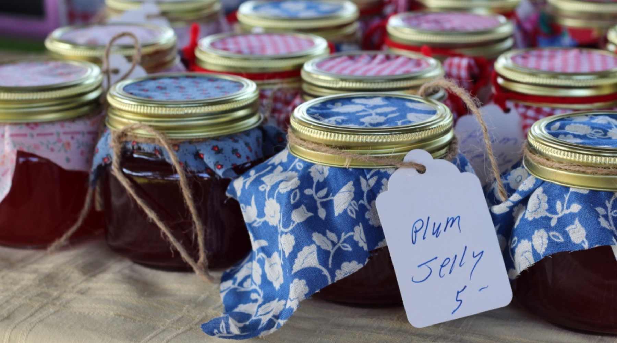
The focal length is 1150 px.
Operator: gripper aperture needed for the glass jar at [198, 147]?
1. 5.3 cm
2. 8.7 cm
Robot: 2. 8.7 cm
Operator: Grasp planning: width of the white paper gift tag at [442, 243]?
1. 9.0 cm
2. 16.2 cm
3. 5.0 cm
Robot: 3. 5.0 cm
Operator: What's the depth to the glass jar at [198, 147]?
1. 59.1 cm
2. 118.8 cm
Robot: 1. 59.1 cm
